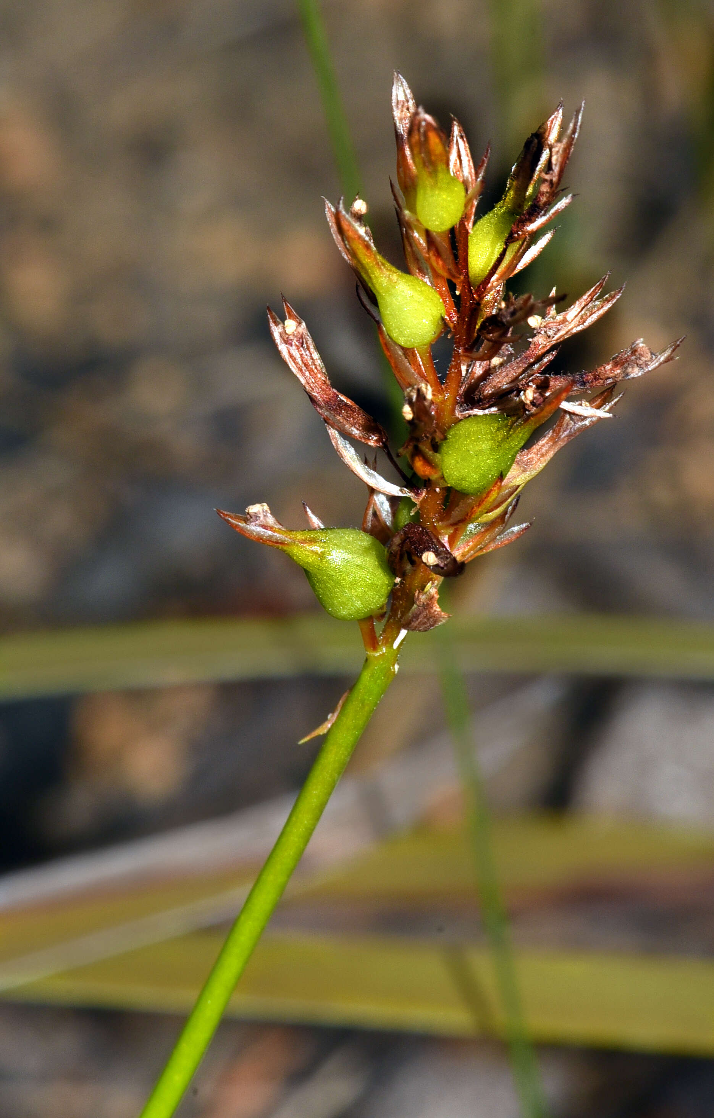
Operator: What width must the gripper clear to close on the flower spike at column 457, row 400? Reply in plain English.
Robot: A grasp on the flower spike at column 457, row 400 requires a jaw opening of about 0.014 meters.
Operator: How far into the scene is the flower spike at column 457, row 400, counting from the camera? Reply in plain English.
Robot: In camera coordinates, the flower spike at column 457, row 400 has a depth of 0.062 meters.
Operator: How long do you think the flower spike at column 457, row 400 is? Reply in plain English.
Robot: Based on the photo, the length of the flower spike at column 457, row 400 is estimated at 0.028 meters.
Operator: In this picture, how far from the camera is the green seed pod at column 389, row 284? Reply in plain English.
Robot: The scene depth at the green seed pod at column 389, row 284 is 0.060 meters.
